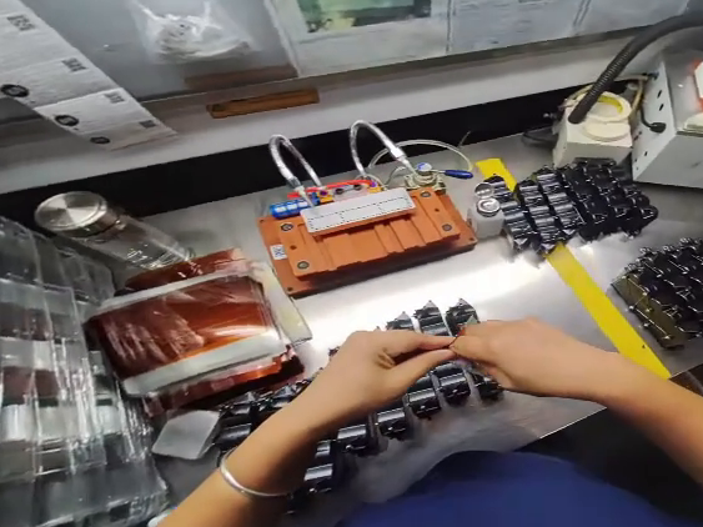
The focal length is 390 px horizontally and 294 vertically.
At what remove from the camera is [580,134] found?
62.9 cm

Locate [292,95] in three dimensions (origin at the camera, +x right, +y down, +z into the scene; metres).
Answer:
(-0.076, -0.319, 0.632)

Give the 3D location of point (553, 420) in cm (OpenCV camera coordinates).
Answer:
(28.8, 31.0, 51.6)

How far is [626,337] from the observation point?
0.541 m

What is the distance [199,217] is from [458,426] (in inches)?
26.00

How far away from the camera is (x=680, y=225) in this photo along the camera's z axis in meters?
0.621

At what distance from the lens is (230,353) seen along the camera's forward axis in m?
0.617

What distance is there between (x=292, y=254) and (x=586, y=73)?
2.218ft

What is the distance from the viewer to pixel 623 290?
0.572 metres

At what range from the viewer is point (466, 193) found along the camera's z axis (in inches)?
28.54

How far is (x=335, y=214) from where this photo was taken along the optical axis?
64.9 cm

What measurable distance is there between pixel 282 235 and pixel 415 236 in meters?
0.203

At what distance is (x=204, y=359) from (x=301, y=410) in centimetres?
37.3

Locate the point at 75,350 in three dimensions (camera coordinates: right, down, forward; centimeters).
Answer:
(-31.0, 13.9, 60.0)

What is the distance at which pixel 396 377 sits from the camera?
0.953ft

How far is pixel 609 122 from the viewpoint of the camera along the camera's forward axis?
63.0 centimetres
